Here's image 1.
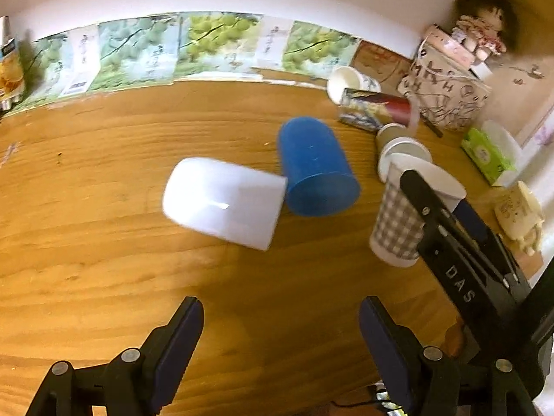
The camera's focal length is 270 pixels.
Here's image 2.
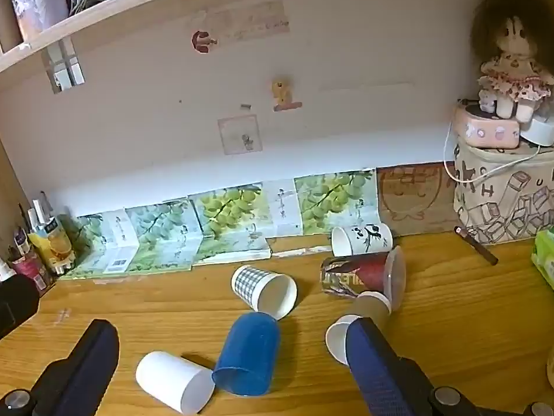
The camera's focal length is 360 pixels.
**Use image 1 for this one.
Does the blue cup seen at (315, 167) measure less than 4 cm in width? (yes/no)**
no

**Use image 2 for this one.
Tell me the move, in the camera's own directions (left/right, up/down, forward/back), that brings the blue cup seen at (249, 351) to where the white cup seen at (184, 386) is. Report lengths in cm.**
left: 7.5 cm; down: 3.6 cm; back: 2.3 cm

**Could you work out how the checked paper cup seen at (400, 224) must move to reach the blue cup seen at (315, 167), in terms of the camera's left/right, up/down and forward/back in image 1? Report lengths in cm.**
left: 6.2 cm; up: 4.8 cm; forward: 2.9 cm

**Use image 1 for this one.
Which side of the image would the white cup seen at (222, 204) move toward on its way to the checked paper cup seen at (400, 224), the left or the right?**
right

